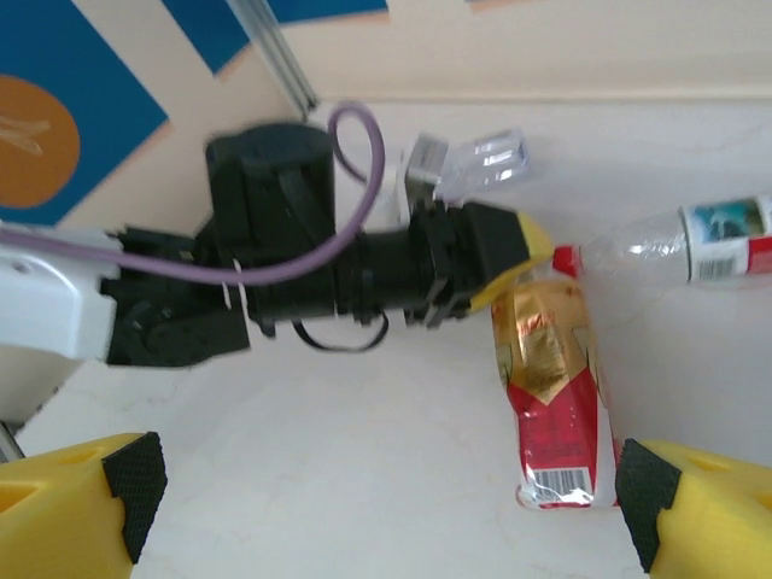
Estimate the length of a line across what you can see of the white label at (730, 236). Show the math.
Real size ~ 5.5 cm
Edge pixels: (726, 202), (735, 275)
Apparent size = sqrt((735 - 726)**2 + (275 - 202)**2) = 74 px
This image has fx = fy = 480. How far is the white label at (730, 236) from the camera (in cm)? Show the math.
Distance = focal length * real size / apparent size = 480 * 5.5 / 74 = 35.7 cm
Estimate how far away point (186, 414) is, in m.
0.521
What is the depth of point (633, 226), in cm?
37.9
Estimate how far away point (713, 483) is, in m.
0.072
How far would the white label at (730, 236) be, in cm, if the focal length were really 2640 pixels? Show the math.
Distance = focal length * real size / apparent size = 2640 * 5.5 / 74 = 196.2 cm
